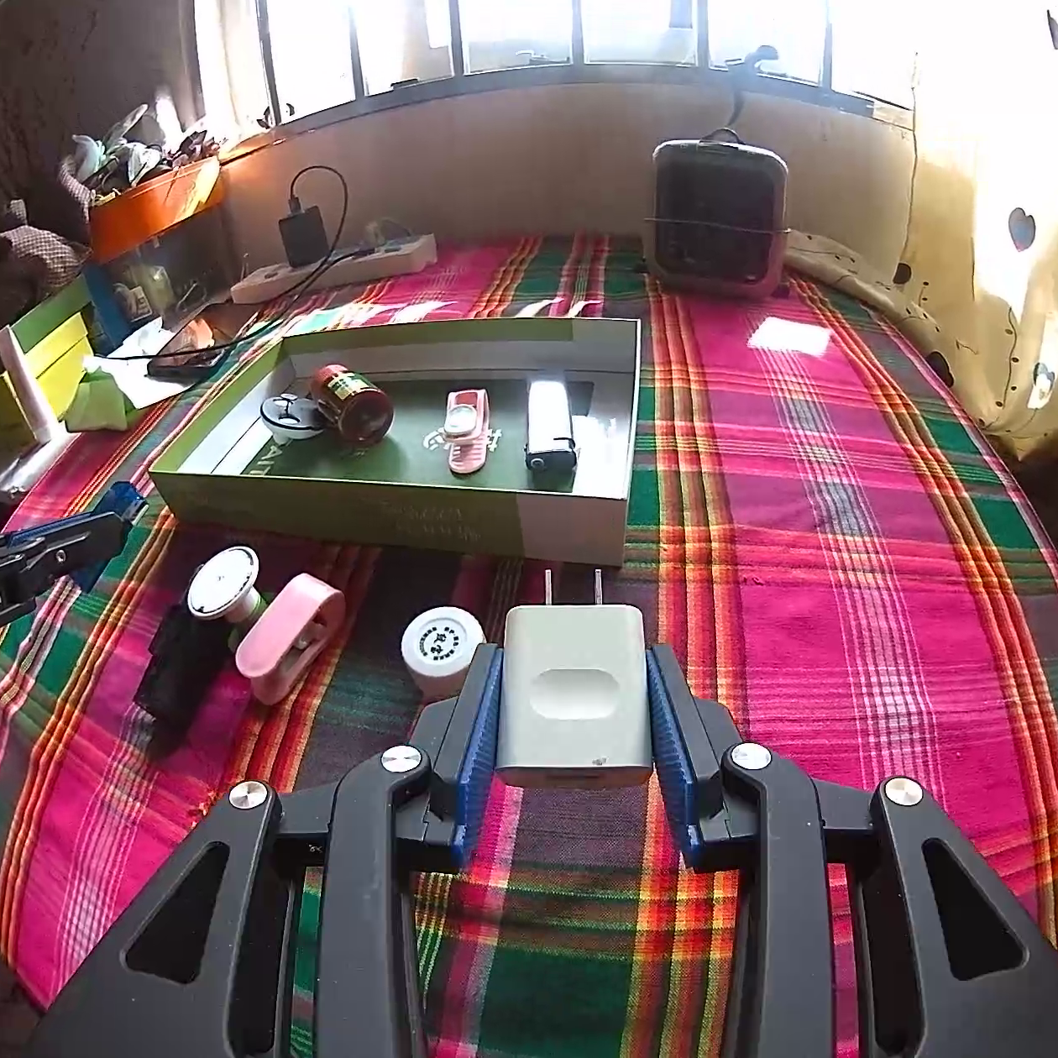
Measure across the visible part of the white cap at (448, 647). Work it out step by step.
Physical size ~ 2.7 cm
Edges: (407, 669), (483, 630)
Size in pixels = sqrt((483 - 407)**2 + (669 - 630)**2) = 85 px
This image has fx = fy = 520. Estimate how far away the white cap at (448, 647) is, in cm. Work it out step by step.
Depth = focal length * physical size / size in pixels = 520 * 2.7 / 85 = 16.5 cm
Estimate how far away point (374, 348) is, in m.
0.301
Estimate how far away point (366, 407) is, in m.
0.246
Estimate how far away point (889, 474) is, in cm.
23.0
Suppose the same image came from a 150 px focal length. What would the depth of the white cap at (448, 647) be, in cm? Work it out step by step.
Depth = focal length * physical size / size in pixels = 150 * 2.7 / 85 = 4.8 cm
